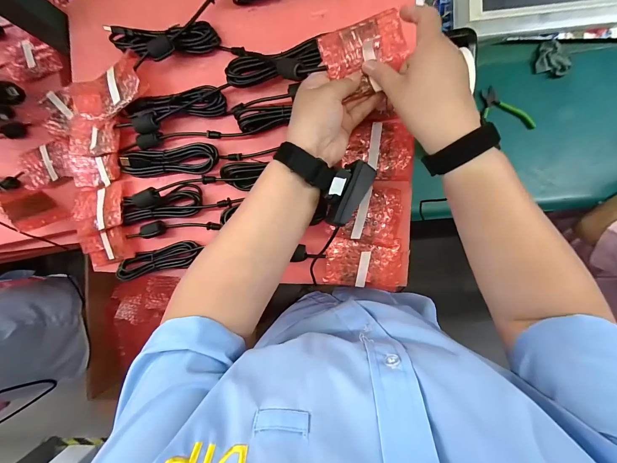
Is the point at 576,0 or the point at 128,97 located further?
the point at 576,0

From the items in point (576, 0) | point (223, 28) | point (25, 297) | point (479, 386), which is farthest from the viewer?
point (25, 297)

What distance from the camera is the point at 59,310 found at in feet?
2.201

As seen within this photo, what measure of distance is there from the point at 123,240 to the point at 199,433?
33.9 cm

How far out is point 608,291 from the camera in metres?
0.692

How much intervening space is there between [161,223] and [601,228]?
2.558 ft

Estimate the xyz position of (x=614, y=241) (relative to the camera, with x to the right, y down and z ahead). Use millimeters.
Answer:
(565, 18, 529)

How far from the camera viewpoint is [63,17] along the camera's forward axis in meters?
0.438

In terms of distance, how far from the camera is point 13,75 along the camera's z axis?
1.693 feet

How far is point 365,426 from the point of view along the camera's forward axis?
18.0 centimetres

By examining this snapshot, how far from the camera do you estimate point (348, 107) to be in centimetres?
32.6

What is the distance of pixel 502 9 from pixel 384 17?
42.3cm

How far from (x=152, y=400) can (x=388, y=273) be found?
289mm

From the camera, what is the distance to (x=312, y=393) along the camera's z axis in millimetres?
198

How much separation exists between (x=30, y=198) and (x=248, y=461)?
0.590m

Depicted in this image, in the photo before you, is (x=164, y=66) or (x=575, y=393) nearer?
(x=575, y=393)

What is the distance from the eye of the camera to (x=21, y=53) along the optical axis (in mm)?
512

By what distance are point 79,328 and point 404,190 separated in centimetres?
82.4

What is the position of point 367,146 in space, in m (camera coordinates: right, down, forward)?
(0.076, -0.109, 0.369)

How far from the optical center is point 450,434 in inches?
6.86

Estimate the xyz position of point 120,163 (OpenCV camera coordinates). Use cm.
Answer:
(-26.8, -9.7, 40.7)

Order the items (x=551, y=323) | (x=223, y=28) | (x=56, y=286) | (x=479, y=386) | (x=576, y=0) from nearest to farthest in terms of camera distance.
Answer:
(x=479, y=386) → (x=551, y=323) → (x=223, y=28) → (x=576, y=0) → (x=56, y=286)

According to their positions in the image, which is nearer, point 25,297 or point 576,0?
point 576,0
